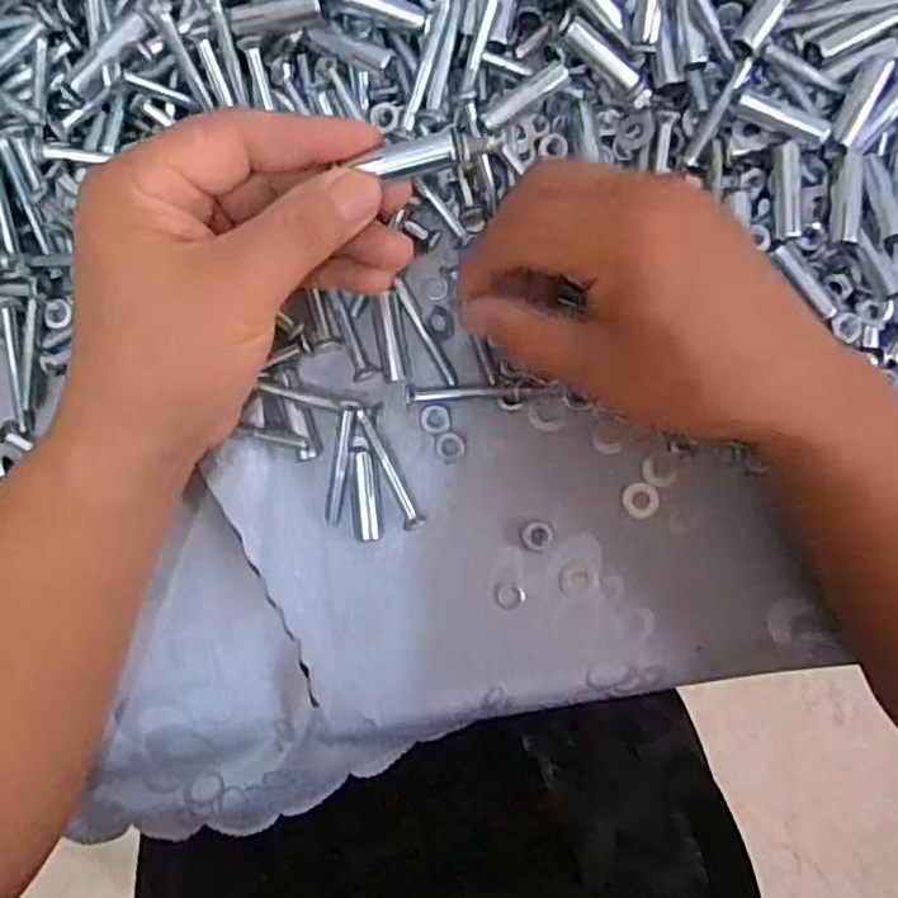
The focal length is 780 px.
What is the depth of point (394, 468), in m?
0.33
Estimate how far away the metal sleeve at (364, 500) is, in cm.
33.7
